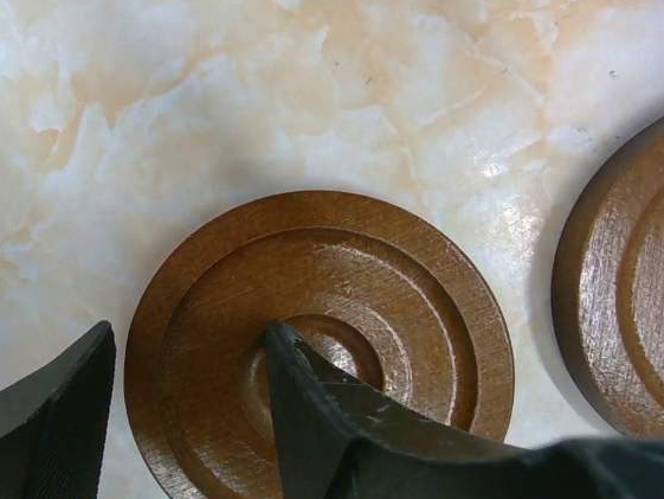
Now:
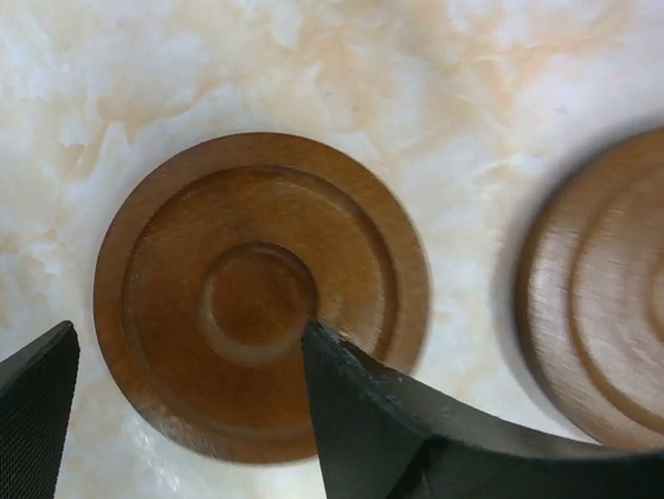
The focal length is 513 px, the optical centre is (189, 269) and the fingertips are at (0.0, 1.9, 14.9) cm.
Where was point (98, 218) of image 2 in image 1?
[77, 213]
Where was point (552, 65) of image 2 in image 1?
[601, 21]
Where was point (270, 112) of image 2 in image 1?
[270, 86]
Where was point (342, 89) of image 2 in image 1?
[353, 57]
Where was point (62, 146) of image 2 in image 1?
[33, 132]
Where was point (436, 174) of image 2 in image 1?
[463, 154]
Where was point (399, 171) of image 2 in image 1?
[420, 151]
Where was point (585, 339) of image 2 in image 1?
[640, 342]
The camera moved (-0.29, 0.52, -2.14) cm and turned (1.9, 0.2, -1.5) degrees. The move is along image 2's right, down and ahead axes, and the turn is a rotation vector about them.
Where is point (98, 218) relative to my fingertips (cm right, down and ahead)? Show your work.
Same point in image 1: (77, 213)
Lens distortion: small
With the camera's turn undone = (77, 213) rotated by (-1.9, -0.2, 1.5) degrees = (77, 227)
Disparity in x = 77 - 98 = -21 px
Pixels from centre = 77 - 189 = -112 px
Depth = (focal length × move right - pixels from centre × move ahead) / disparity = (513 × (-0.29) - (-112) × (-2.14)) / (-21) = (-148.77 - 239.68) / (-21) = -388.45 / (-21) = 18.5 cm
Right of the camera = (x - centre x) × depth / focal length = (98 - 189) × 18.5 / 513 = -3.3 cm
Down from the camera = (y - centre y) × depth / focal length = (218 - 269) × 18.5 / 513 = -1.8 cm
From the fingertips = (right, down, depth) - fingertips = (-3.3, -1.8, 18.5) - (0.0, 1.9, 14.9) = (-3.3, -3.7, 3.6) cm
Would closing now pinch that exact spot? no
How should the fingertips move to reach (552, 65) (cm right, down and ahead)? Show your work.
Same point in image 1: (601, 21)
Lens distortion: small
With the camera's turn undone = (601, 21) rotated by (-1.9, -0.2, 1.5) degrees = (598, 53)
Disparity in x = 598 - 552 = 46 px
Pixels from centre = 598 - 189 = 409 px
Depth = (focal length × move right - pixels from centre × move ahead) / disparity = (513 × (-0.29) - 409 × (-2.14)) / 46 = (-148.77 - (-875.26)) / 46 = 726.49 / 46 = 15.8 cm
Right of the camera ≈ 11.3 cm
Down from the camera ≈ -6.4 cm
From the fingertips = (right, down, depth) - fingertips = (11.3, -6.4, 15.8) - (0.0, 1.9, 14.9) = (11.3, -8.3, 0.9) cm
Would closing now pinch that exact spot? no
